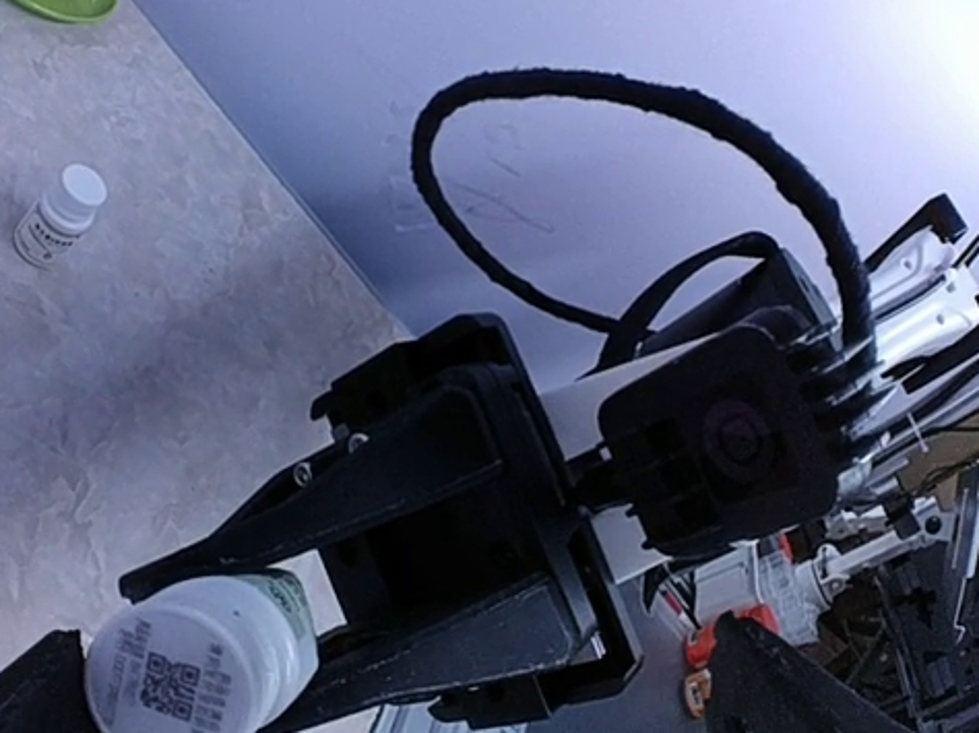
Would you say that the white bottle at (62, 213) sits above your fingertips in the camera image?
yes
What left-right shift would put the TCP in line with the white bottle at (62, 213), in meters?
left 0.177 meters
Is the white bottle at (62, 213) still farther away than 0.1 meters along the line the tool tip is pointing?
yes
